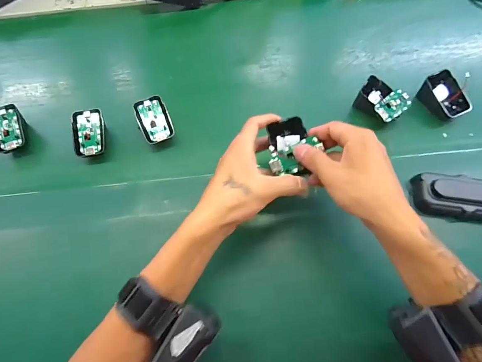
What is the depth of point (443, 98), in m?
0.43
